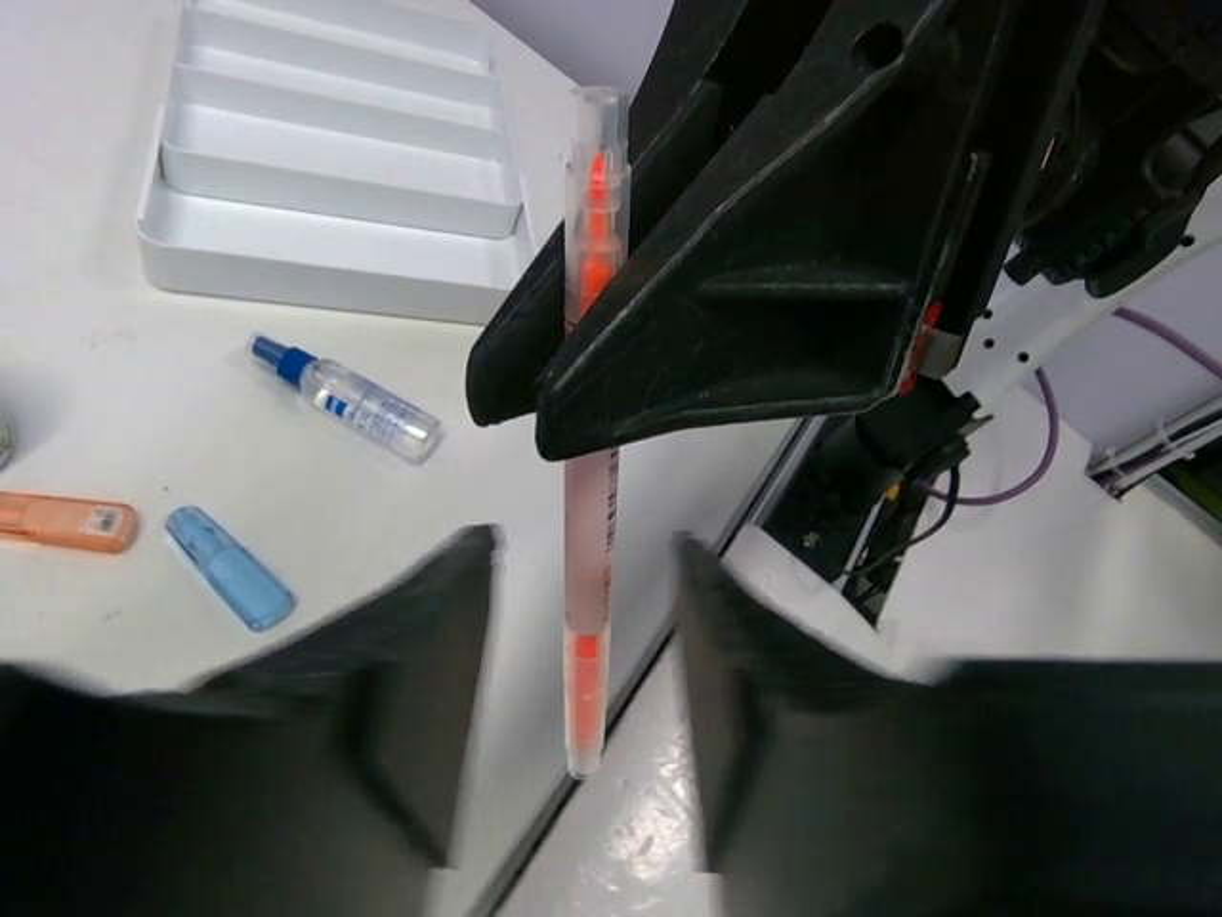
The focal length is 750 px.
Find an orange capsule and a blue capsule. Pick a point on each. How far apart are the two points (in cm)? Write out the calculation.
Orange capsule: at (67, 520), depth ≈ 38.8 cm
Blue capsule: at (230, 568), depth ≈ 40.6 cm
Offset in the image plane ≈ 8.1 cm
Depth offset = 40.6 - 38.8 = 1.8 cm
Total distance = √(offset in the image plane² + depth offset²) = √(8.1² + 1.8²) = 8.3 cm
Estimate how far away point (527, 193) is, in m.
0.68
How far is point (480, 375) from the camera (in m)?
0.12
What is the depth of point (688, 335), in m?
0.12
